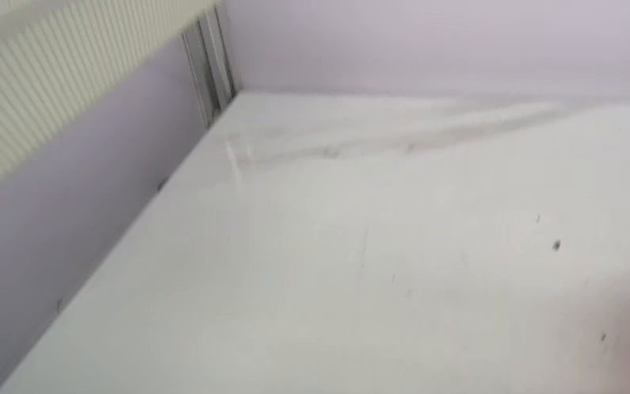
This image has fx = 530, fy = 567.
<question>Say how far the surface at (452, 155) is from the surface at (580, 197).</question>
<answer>Measured point to point, the surface at (452, 155) and the surface at (580, 197) are 9.1 cm apart.</answer>
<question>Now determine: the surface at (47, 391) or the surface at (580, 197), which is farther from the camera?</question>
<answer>As for the surface at (47, 391) and the surface at (580, 197), the farther away is the surface at (580, 197).</answer>
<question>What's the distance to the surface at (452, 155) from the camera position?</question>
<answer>From the lens, the surface at (452, 155) is about 38.7 cm away.</answer>
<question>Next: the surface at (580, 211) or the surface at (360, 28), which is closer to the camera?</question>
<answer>Looking at the surface at (580, 211) and the surface at (360, 28), the camera sits closer to the surface at (580, 211).</answer>
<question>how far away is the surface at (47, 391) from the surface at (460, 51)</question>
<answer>The straight-line distance between the surface at (460, 51) and the surface at (47, 391) is 37.9 cm.</answer>
